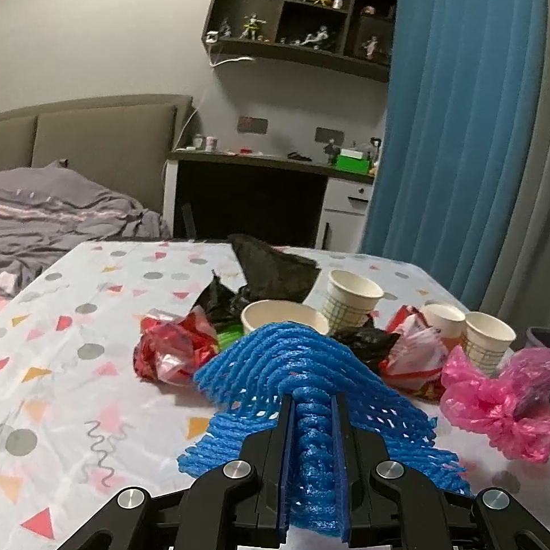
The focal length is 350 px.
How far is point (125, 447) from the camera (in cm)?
22.8
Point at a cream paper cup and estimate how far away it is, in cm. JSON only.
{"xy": [353, 295], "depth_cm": 37.8}
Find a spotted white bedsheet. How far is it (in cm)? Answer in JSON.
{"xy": [39, 423], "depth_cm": 21.6}
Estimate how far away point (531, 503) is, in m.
0.233
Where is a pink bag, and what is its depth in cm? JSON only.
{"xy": [507, 408], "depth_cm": 20.1}
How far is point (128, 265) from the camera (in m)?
0.533
